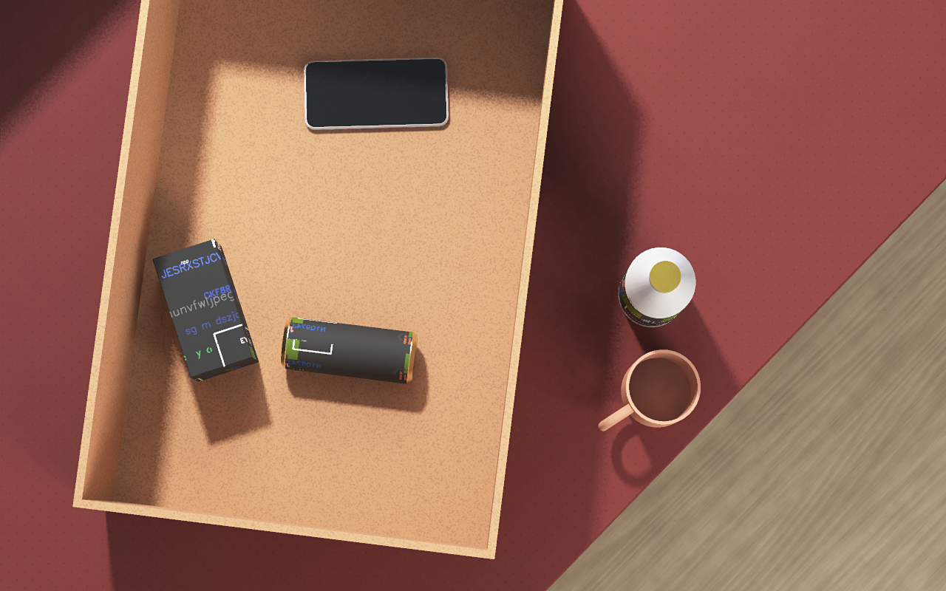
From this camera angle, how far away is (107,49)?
2798 mm

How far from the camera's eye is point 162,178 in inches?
109.59

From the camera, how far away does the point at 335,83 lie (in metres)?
2.78

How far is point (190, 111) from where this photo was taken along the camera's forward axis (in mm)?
2789

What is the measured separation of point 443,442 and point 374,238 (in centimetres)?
22.1

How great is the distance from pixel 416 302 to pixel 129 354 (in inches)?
11.70

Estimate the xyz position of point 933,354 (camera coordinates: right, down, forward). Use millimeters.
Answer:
(613, 79, 3595)

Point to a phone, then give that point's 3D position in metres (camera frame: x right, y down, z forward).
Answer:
[375, 93], at (-0.100, -0.208, 2.782)

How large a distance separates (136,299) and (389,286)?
0.850 ft

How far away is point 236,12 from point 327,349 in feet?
1.22

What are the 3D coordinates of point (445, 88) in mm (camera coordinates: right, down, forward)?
(-29, -214, 2782)

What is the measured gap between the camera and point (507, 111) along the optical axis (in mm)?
2788

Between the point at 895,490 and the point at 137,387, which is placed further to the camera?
the point at 895,490

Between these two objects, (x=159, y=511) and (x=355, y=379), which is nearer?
(x=159, y=511)

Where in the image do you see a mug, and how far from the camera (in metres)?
(658, 390), 2.764 metres

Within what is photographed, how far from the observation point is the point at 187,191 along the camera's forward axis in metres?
2.78

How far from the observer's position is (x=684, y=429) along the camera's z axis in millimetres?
2764

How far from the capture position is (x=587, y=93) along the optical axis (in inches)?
109.96
